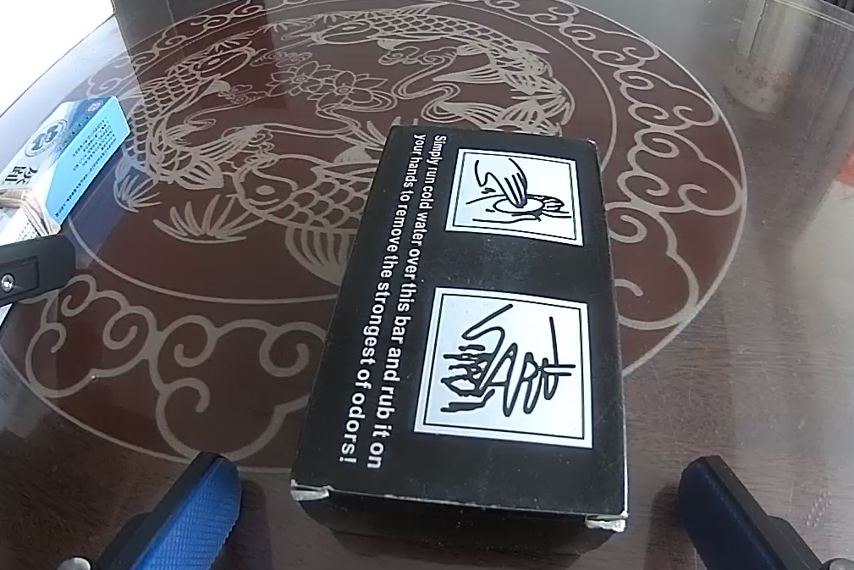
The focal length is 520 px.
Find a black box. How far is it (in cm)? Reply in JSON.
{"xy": [473, 321], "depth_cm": 9.9}
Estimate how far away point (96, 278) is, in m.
0.15
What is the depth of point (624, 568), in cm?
10.1
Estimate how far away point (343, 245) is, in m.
0.16
